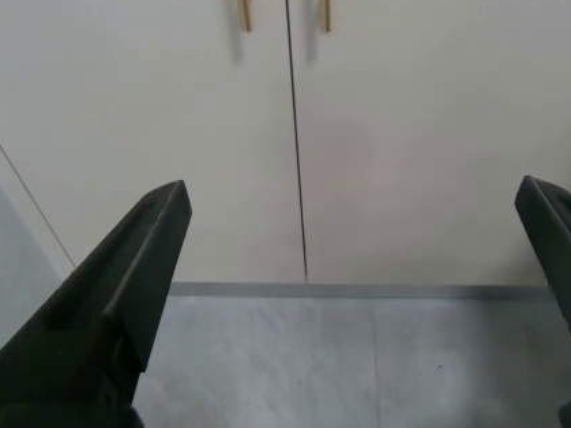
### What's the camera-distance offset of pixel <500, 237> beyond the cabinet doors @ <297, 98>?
0.134 m

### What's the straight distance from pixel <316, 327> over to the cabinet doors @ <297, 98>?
0.484 m

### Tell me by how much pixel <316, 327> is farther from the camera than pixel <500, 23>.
0.407 m

